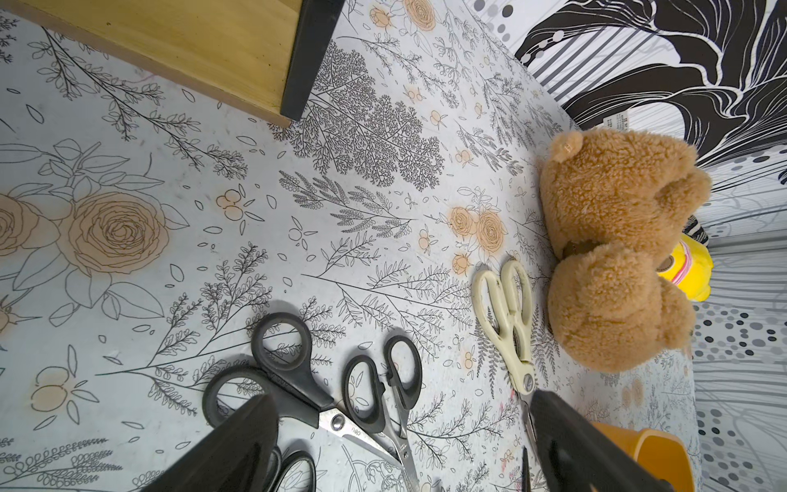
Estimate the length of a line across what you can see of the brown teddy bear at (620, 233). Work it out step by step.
Physical size: about 21.9 cm
Opposite edges: (610, 371), (629, 132)
Size in the image = sqrt((629 - 610)^2 + (371 - 132)^2) = 240 px
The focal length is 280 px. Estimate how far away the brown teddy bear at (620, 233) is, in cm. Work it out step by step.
Distance = focal length * physical size / size in the image = 280 * 21.9 / 240 = 25.6 cm
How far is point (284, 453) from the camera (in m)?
0.165
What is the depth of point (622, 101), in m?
0.415
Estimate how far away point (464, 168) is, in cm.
28.4
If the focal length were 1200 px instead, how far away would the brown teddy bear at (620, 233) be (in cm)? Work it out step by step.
Distance = focal length * physical size / size in the image = 1200 * 21.9 / 240 = 109.5 cm
